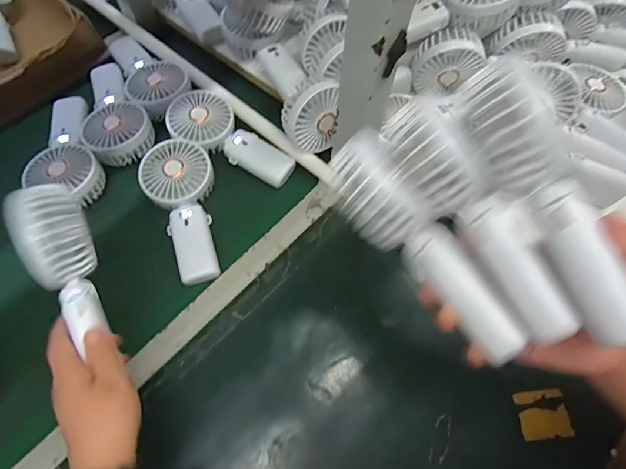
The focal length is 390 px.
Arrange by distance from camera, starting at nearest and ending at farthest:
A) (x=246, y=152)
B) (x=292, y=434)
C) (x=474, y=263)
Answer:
(x=474, y=263) → (x=292, y=434) → (x=246, y=152)

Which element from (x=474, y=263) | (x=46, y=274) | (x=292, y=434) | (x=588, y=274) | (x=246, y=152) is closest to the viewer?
(x=588, y=274)

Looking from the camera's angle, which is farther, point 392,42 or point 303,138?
point 303,138

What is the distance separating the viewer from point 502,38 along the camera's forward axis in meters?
0.52

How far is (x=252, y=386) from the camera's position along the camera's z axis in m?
0.39

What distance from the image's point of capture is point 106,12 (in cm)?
61.8

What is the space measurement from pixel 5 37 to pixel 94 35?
138mm

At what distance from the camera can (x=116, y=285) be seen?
44.1 centimetres

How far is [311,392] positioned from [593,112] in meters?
0.47

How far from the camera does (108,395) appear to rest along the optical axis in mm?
283

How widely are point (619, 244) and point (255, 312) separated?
1.055 ft

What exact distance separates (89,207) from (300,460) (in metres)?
0.39

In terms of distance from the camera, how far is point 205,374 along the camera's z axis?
0.39 metres

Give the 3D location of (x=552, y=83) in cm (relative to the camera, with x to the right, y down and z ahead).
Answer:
(27.8, -17.5, 46.4)

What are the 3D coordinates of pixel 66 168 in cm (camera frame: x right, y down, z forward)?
(-30.2, -8.0, 46.4)

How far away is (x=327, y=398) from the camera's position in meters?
0.41

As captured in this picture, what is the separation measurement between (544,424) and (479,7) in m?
0.46

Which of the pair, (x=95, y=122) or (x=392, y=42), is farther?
(x=95, y=122)

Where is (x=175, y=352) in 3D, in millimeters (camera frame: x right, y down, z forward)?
(-147, 126, 403)

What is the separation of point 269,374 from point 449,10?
479 millimetres

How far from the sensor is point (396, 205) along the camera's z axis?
0.26m

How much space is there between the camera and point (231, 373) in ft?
1.30

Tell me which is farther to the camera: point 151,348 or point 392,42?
point 151,348
